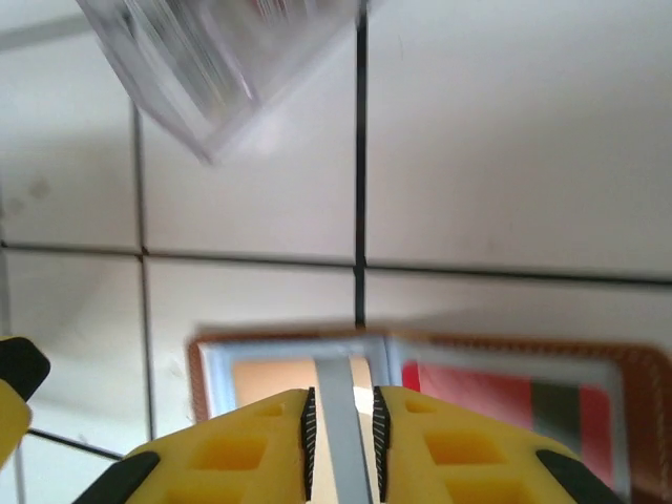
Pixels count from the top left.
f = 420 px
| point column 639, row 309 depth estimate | 11.5 cm |
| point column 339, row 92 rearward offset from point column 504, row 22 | 2.0 cm |
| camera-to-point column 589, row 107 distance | 11.4 cm |
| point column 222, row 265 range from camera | 16.5 cm |
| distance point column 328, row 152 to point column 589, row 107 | 7.9 cm |
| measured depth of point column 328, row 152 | 14.4 cm |
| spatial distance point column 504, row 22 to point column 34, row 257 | 23.1 cm |
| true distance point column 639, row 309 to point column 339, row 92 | 11.2 cm |
